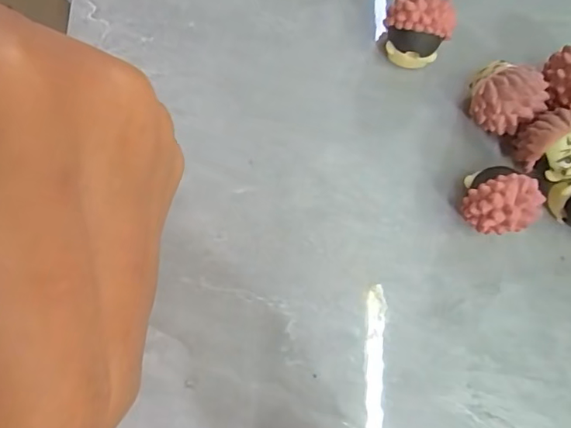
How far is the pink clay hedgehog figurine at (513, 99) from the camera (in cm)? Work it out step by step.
Edges: (469, 98), (548, 97)
Real span ≈ 2.3 cm
Apparent span = √((548 − 469)² + (98 − 97)²) = 79 px
Focal length ≈ 510 px
Depth = focal length × real span / apparent span = 510 × 2.3 / 79 = 14.8 cm
